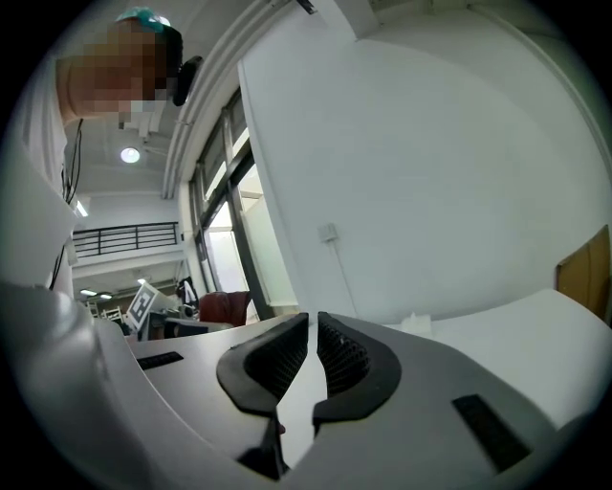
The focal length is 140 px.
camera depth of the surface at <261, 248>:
169 cm
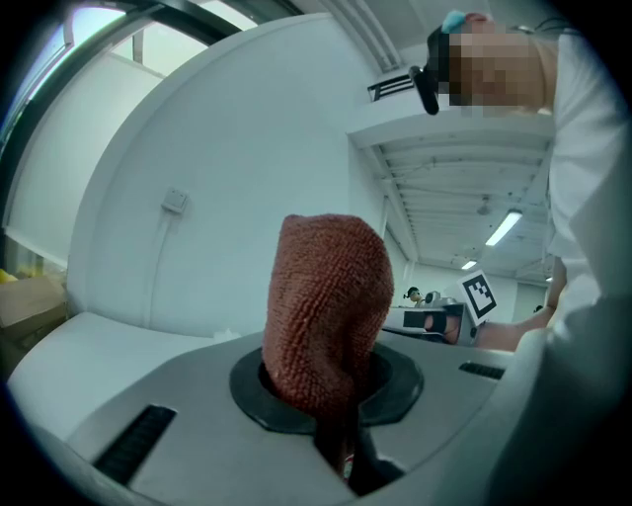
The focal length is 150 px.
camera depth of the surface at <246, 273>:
69 cm
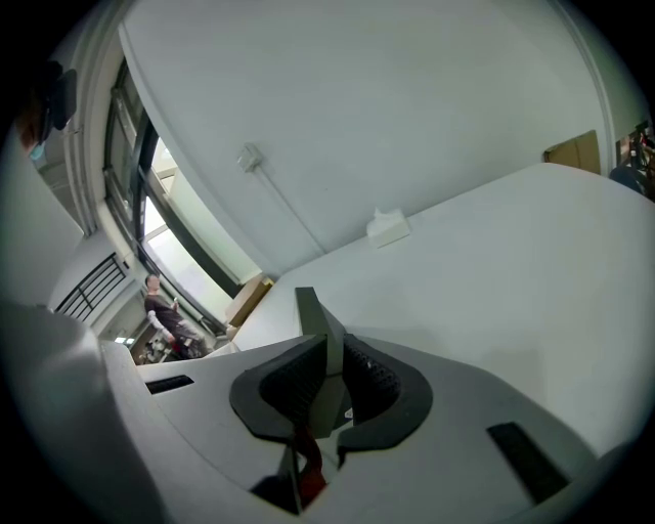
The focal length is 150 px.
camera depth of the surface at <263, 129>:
45 cm
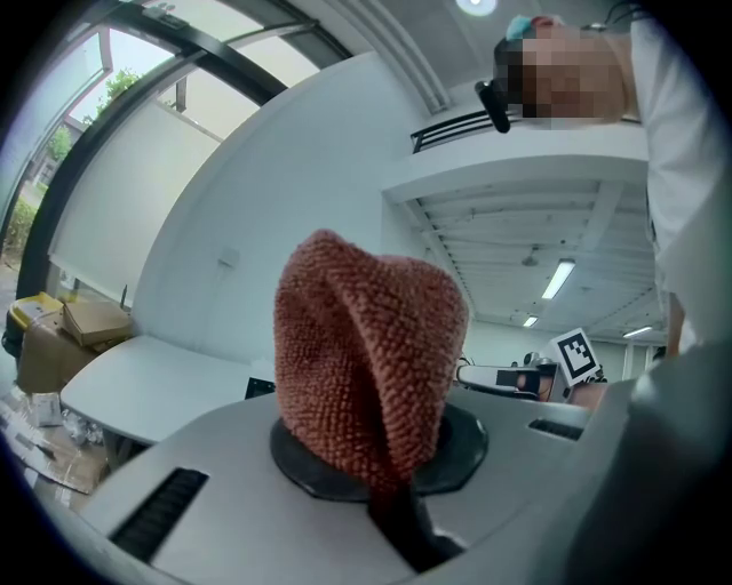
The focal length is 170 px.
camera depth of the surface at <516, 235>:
176 cm
